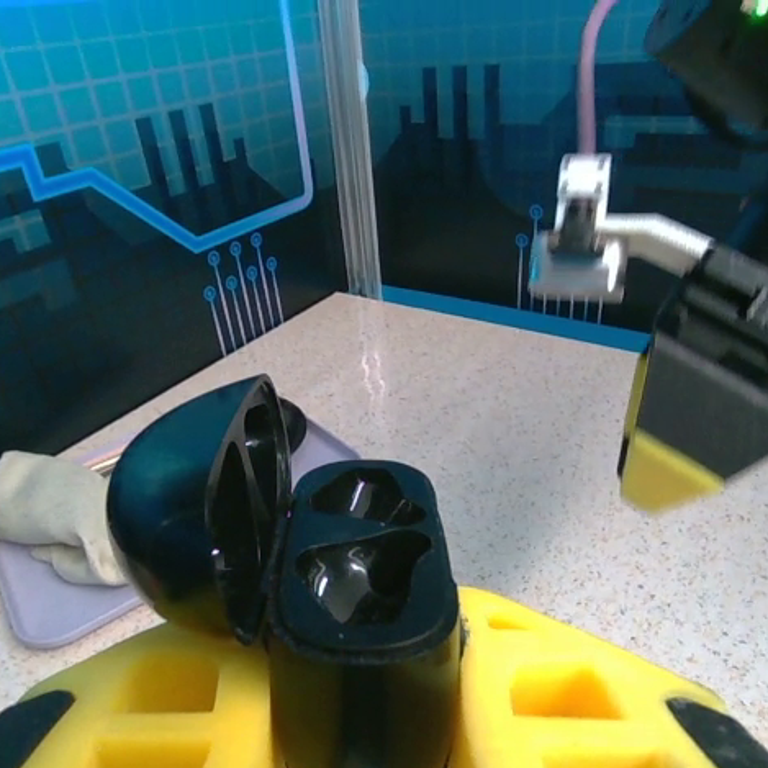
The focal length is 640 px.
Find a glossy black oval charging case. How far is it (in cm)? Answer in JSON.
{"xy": [328, 572], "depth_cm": 7.3}
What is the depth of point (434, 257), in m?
0.923
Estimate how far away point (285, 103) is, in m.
0.808
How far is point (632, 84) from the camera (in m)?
0.664
